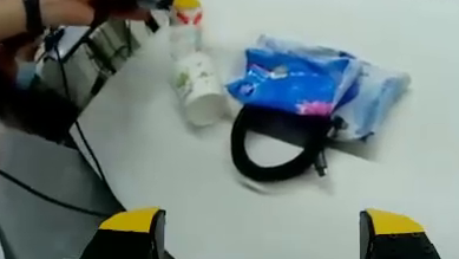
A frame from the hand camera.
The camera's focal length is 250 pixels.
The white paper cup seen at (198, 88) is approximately 5.4 cm in width.
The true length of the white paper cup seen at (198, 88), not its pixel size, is 9.7 cm.
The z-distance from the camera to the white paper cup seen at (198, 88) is 29.9 cm.
